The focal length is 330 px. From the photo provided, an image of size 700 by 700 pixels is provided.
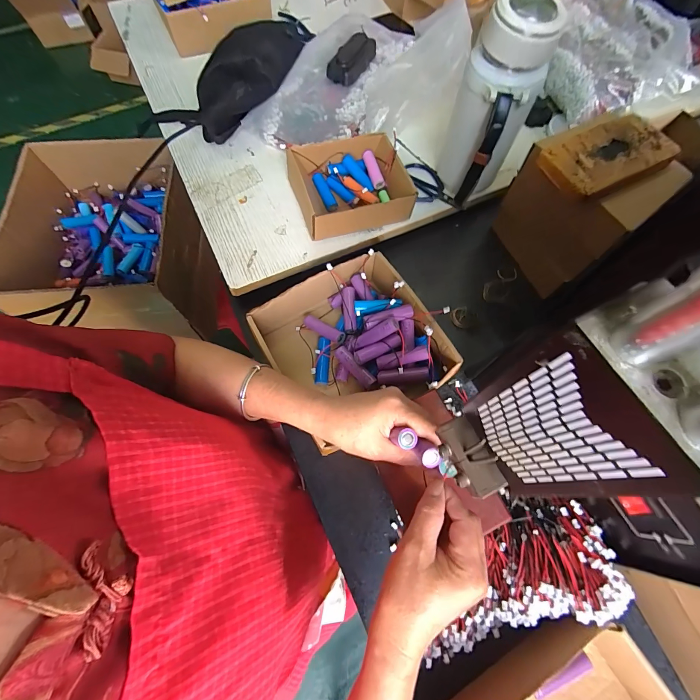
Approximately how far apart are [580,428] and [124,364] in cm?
33.2

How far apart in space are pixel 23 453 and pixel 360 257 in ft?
1.275

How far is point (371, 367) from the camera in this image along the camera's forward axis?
0.438 metres

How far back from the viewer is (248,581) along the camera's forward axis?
0.230 metres

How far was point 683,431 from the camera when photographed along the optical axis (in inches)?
4.24

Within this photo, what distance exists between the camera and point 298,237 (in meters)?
0.510

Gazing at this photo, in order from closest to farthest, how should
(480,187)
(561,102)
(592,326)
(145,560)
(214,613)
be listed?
1. (592,326)
2. (145,560)
3. (214,613)
4. (480,187)
5. (561,102)

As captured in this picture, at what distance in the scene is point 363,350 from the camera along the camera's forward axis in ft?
1.390

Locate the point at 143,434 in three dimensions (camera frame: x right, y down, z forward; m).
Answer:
(-0.138, 0.057, 0.224)

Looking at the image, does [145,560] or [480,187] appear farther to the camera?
[480,187]

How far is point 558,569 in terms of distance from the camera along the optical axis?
32.9 cm

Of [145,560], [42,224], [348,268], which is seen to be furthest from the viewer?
[42,224]

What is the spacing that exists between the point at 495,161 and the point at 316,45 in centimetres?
41.0

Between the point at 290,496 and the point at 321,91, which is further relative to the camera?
the point at 321,91

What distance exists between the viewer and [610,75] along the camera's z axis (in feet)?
1.938

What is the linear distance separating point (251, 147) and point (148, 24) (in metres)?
0.473

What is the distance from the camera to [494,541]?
0.352m

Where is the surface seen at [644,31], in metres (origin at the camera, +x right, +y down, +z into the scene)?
(0.572, -0.618, 0.647)

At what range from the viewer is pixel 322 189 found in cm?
54.2

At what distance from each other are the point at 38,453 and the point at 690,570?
1.503ft

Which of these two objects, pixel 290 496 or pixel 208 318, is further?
pixel 208 318

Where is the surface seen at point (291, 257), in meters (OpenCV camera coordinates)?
(-0.087, -0.137, 0.494)

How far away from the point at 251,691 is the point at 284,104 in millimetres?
728
